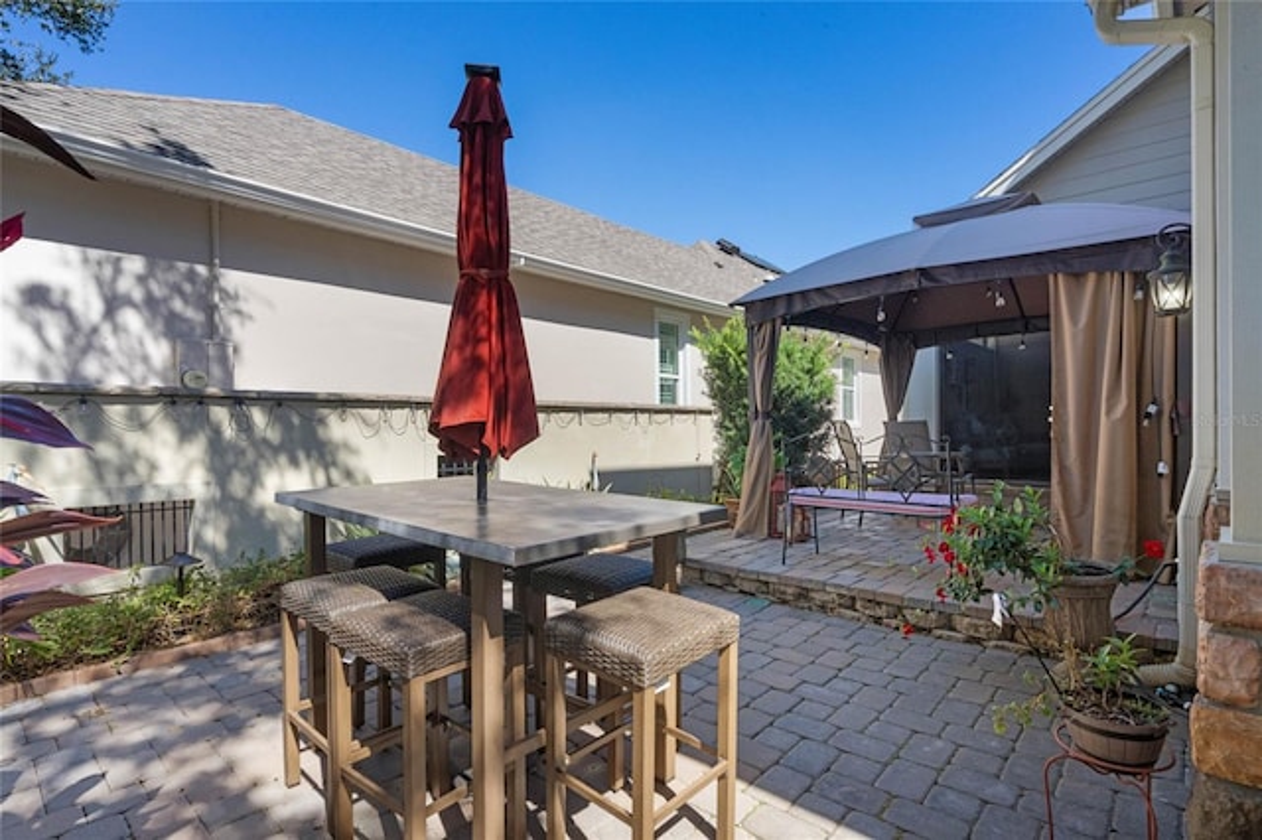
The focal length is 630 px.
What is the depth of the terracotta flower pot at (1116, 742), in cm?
210.8
